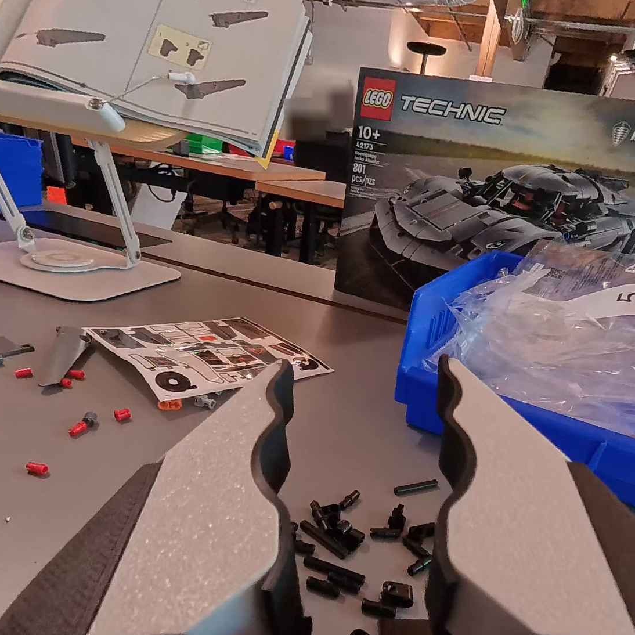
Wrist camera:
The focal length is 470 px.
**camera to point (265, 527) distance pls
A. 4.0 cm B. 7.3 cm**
B

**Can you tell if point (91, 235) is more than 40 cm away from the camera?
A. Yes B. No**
A

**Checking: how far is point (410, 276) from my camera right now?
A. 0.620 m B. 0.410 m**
A

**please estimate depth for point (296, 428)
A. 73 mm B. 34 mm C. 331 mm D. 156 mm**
C

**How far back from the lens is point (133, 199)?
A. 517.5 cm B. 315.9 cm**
B

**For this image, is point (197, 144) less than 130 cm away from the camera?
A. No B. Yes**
A

